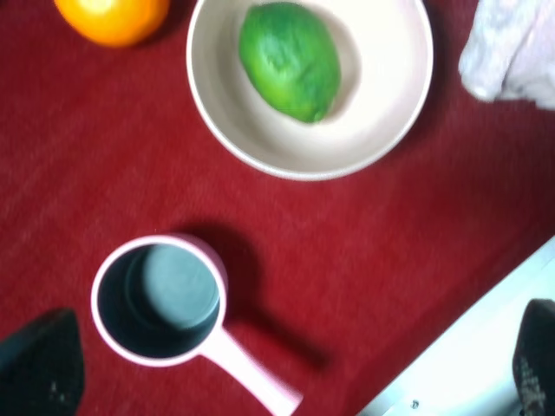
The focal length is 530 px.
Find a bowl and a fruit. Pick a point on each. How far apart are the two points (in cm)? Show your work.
Bowl: at (381, 113), depth: about 37.0 cm
Fruit: at (288, 61), depth: about 33.1 cm
Gap in the image plane: about 7.2 cm
Depth gap = 37.0 - 33.1 = 3.9 cm
Total distance = sqrt(gap in the image plane^2 + depth gap^2) = sqrt(7.2^2 + 3.9^2) = 8.2 cm
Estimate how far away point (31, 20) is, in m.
0.390
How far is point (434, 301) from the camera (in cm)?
40.5
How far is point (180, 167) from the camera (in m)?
0.399
